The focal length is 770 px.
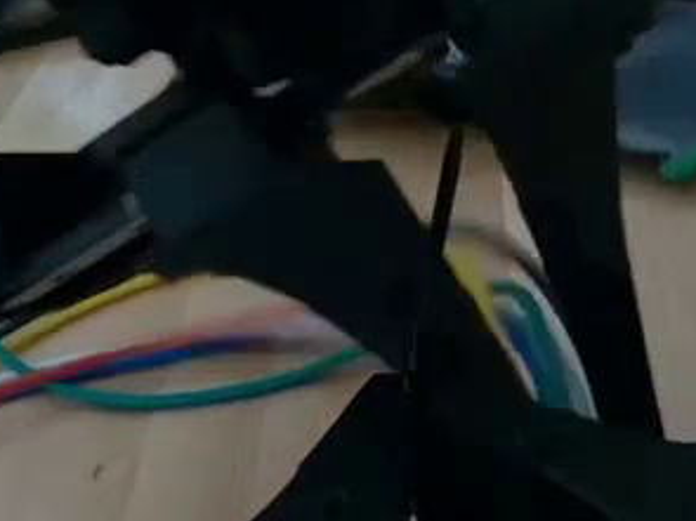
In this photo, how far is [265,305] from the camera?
0.298 meters

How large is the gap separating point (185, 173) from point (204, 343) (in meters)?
0.185

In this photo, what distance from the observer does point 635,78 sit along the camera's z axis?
0.301 meters

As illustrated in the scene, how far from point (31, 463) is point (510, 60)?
9.37 inches

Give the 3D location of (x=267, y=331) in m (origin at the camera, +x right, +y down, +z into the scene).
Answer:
(-0.030, 0.027, 0.287)

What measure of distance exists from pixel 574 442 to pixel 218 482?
19.5 cm

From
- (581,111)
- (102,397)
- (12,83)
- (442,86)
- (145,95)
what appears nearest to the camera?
(581,111)

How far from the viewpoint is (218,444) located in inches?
10.07

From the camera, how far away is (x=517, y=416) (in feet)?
0.260

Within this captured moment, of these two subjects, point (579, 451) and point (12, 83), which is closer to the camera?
point (579, 451)

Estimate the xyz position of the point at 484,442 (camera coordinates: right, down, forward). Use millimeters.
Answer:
(13, 17, 73)

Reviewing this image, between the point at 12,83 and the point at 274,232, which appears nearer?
the point at 274,232

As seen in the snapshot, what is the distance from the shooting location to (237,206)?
0.368 ft

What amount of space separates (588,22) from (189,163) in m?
0.059

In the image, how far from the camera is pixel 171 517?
240 mm

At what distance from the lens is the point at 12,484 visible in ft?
0.874

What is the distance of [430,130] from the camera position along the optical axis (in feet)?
1.144

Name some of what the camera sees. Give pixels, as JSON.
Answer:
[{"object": "cables", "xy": [197, 397]}]
